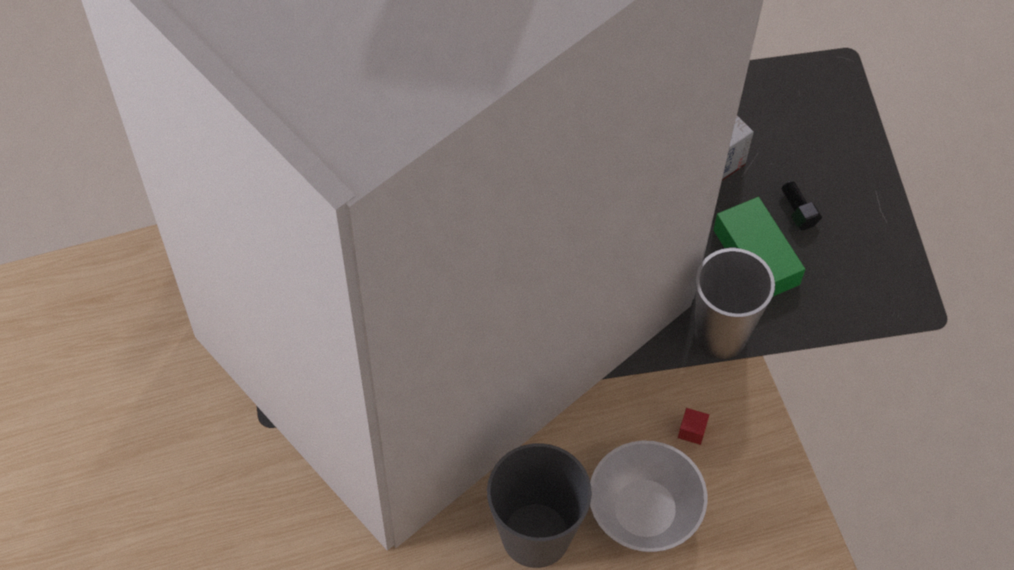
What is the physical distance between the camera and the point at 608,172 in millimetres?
1237

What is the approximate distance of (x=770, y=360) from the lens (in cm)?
258.8

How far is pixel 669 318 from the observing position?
63.36 inches

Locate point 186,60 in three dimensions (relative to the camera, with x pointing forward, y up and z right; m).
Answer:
(1.039, 0.142, -0.202)

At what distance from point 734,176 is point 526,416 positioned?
1.231 feet

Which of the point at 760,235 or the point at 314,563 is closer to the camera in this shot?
the point at 314,563

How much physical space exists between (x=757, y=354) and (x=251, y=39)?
72.7 cm

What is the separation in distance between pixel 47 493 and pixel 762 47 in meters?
1.73

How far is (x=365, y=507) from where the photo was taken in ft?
4.79

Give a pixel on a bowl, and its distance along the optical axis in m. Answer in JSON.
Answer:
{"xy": [648, 495], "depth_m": 1.528}

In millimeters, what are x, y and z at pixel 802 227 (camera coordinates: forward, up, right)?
(1665, 58, 299)

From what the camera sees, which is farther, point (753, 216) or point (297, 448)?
point (753, 216)

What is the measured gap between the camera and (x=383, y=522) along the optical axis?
143.9 cm

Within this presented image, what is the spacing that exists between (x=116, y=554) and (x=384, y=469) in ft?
1.03

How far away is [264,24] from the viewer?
1.05m

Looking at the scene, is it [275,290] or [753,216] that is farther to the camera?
[753,216]

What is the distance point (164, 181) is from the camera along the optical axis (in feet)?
4.26

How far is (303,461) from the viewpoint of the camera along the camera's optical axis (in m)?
1.54
